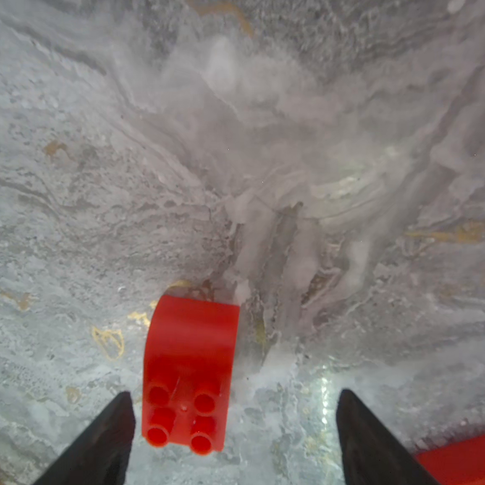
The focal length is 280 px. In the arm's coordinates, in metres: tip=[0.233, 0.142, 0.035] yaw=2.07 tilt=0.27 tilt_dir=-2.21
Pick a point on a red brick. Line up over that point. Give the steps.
Red brick: pixel (190, 370)
Going straight down, the gripper lands at: (231, 395)
Gap right in the image ≈ -0.015 m
Gap up in the image ≈ 0.008 m
Image right, in the arm's axes = (cos(yaw), sin(yaw)) = (cos(2.07), sin(2.07)) = (-0.479, 0.878)
Image up, in the arm's axes = (-sin(yaw), cos(yaw)) = (-0.878, -0.479)
Move = gap right * image right + gap up * image up = -0.015 * (-0.479, 0.878) + 0.008 * (-0.878, -0.479) = (0.000, -0.017) m
Goal = tip + move = (0.233, 0.142) + (0.000, -0.017) = (0.233, 0.125) m
Distance to move = sqrt(0.000^2 + (-0.017)^2) = 0.017 m
Lined up before moving (within 0.02 m)? 0.017 < 0.02, so yes
